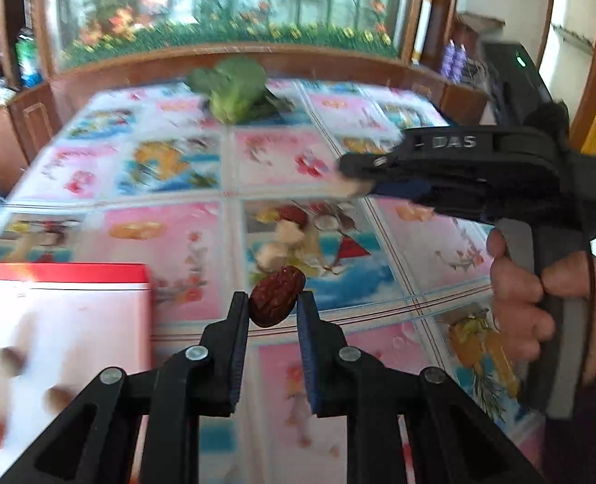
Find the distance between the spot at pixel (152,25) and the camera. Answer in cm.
Depth: 78.8 centimetres.
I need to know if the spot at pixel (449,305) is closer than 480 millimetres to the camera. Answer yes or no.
yes
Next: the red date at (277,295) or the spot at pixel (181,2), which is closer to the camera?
The red date at (277,295) is nearer the lens.
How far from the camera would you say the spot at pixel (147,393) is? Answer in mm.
Roughly 62 millimetres.
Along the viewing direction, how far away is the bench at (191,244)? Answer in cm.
It's about 22.3 centimetres away.
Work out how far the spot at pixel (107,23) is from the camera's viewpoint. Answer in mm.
695 millimetres from the camera.
